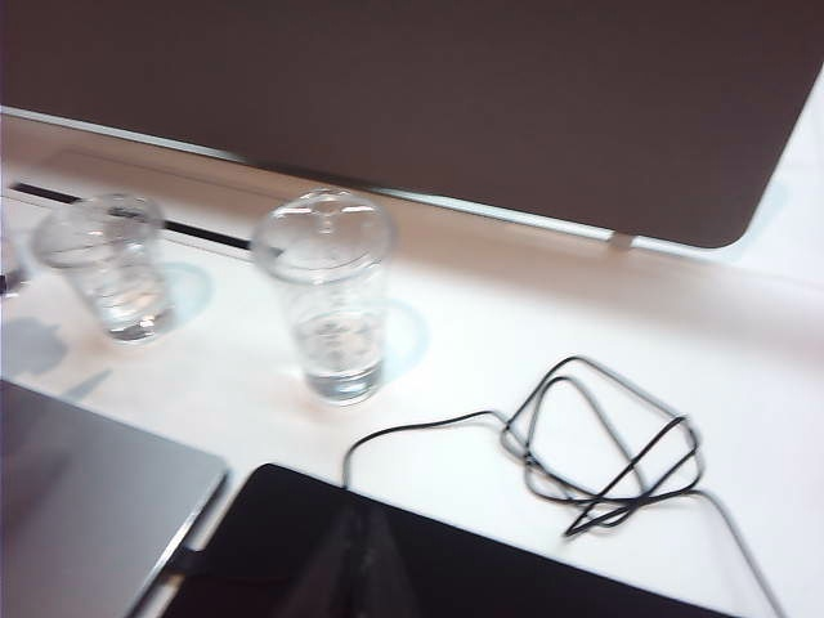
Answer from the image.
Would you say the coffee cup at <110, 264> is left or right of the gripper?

left

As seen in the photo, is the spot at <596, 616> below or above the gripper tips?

below

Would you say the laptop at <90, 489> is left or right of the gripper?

left

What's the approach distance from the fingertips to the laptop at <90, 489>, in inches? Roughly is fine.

8

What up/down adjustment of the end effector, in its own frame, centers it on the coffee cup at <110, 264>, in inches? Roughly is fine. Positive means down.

5

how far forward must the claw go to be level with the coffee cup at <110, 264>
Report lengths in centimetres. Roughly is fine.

33

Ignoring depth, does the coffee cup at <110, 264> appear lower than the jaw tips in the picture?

no

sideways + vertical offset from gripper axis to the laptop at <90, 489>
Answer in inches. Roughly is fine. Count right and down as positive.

[-8, 9]

